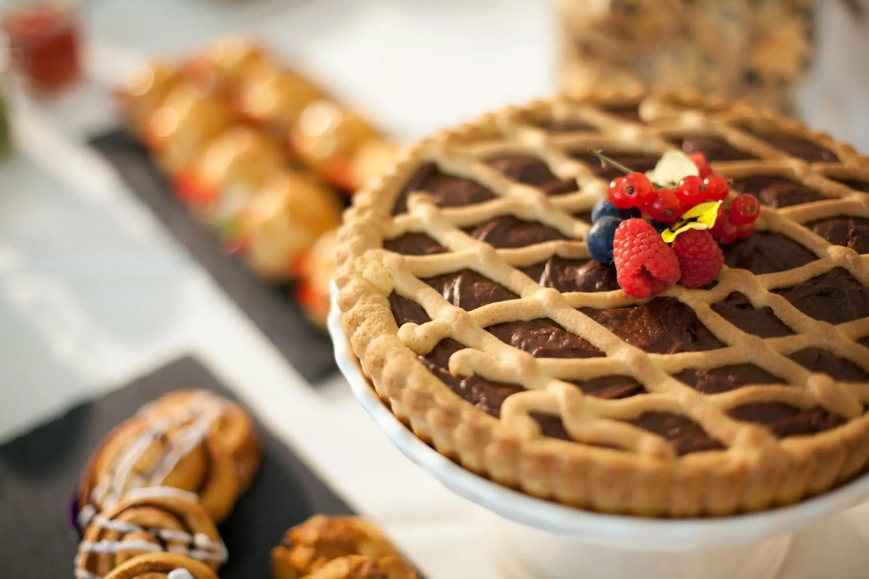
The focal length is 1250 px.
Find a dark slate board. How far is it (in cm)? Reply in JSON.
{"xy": [222, 264], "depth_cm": 69.5}
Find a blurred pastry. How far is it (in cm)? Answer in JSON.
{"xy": [162, 458], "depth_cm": 53.4}
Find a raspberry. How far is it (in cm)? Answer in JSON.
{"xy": [643, 260], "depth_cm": 45.5}
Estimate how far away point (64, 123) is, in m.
0.82
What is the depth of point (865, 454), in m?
0.43
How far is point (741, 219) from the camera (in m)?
0.48
